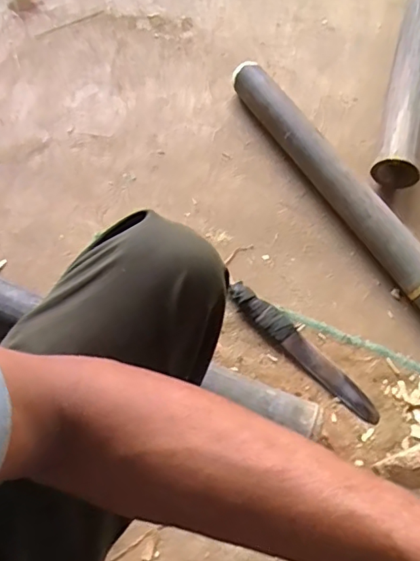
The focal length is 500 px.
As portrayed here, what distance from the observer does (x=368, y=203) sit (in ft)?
2.472

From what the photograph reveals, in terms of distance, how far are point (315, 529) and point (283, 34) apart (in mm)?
947

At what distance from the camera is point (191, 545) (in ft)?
2.051

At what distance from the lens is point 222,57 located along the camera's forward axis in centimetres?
94.1

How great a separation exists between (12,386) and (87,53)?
825 millimetres

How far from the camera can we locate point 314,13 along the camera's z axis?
100.2 cm

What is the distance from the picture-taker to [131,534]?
62.0 cm

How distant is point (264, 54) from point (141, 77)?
0.814 ft

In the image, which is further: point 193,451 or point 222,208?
point 222,208

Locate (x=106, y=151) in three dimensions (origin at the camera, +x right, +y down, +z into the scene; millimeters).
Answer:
(-174, -216, 821)

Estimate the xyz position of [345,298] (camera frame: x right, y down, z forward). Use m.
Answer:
(0.201, 0.025, 0.771)

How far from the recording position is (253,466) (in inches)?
10.28

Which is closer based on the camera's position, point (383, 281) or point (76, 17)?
point (383, 281)

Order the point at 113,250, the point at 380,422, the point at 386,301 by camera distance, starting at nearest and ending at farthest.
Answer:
the point at 113,250 < the point at 380,422 < the point at 386,301

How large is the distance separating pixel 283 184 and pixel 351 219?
0.424ft

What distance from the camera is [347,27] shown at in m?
0.982

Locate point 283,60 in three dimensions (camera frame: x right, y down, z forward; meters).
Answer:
(0.144, -0.426, 0.949)

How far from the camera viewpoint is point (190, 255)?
0.376 metres

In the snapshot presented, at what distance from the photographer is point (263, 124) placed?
33.15 inches

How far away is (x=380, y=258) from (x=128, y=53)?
59.2cm

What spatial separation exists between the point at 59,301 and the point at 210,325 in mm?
122

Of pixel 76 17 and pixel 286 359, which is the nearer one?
pixel 286 359

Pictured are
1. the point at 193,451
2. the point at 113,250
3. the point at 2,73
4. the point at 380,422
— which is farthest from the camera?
the point at 2,73
